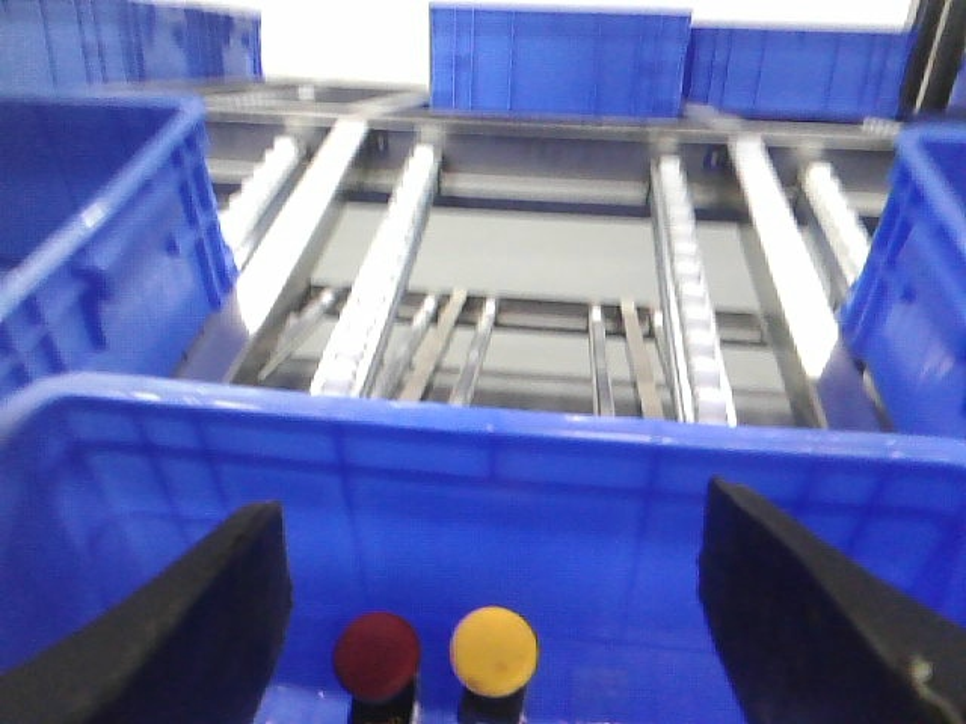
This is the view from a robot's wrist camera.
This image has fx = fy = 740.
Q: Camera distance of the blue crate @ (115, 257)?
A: 468 mm
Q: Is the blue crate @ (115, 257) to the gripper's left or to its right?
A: left
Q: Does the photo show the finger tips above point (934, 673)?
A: yes
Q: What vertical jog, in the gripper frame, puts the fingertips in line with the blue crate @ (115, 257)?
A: down: 42 mm
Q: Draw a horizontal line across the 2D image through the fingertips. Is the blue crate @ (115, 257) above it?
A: yes
